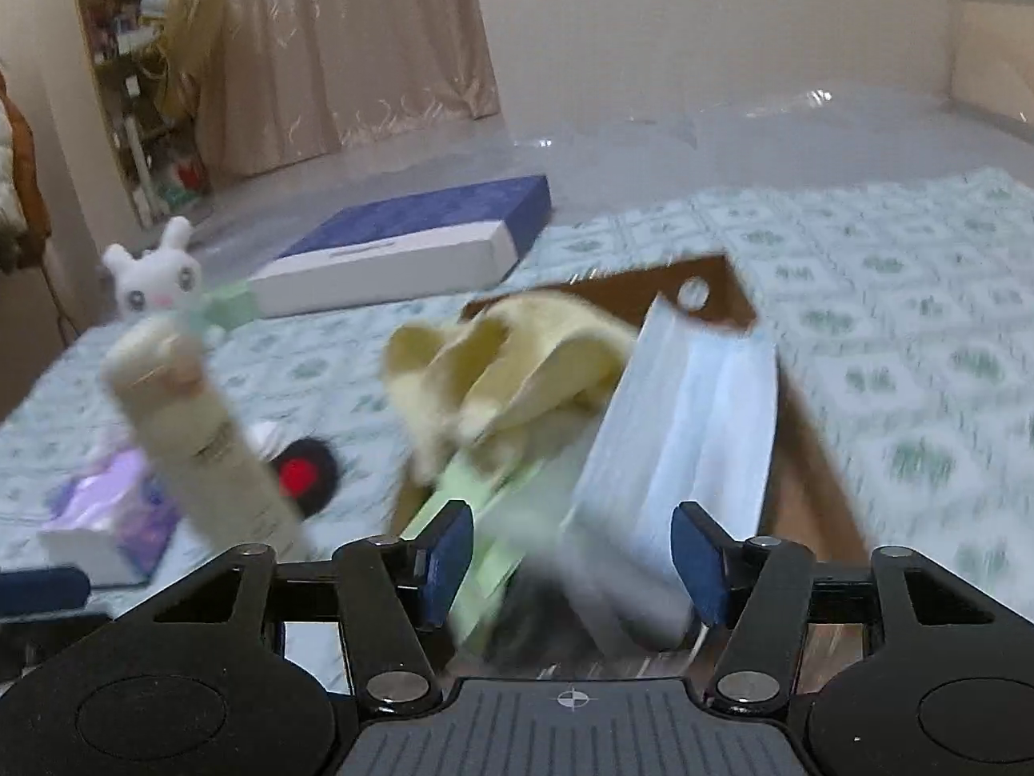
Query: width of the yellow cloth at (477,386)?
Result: 8.7 centimeters.
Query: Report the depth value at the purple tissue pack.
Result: 32.1 centimeters.
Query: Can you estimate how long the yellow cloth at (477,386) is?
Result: 13.6 centimeters.
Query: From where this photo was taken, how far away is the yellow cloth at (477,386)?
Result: 33.4 centimeters.
